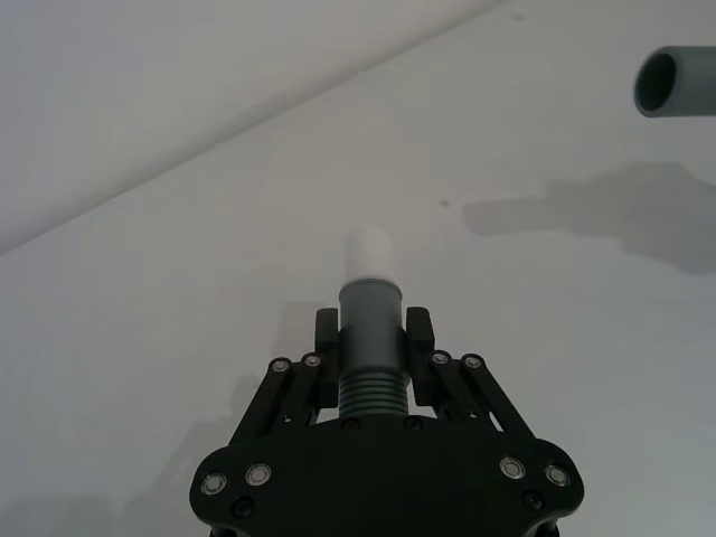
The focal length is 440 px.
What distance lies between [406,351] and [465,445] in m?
0.052

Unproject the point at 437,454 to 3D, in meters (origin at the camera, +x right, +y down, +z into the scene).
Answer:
(0.018, 0.044, 0.101)

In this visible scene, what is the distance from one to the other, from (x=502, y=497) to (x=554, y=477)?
0.014 meters

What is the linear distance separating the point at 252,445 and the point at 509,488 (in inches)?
2.32

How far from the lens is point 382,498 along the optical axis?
0.091 metres

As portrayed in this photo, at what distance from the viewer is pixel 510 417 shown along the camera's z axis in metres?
0.121

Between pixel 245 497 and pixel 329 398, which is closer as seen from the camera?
pixel 245 497

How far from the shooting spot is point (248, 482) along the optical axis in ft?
0.314

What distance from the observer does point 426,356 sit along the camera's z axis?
14.9 cm

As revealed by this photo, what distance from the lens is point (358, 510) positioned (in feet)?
0.292

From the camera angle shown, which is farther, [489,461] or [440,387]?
[440,387]

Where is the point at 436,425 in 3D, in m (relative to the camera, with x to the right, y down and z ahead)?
(0.019, 0.041, 0.109)

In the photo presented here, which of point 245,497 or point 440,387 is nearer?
point 245,497

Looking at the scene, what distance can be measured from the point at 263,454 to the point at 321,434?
1.4cm

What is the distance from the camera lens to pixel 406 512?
0.088 m

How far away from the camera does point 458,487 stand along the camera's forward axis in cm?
9.3

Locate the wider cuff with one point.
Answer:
(671, 81)

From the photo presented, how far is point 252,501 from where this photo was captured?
94 millimetres
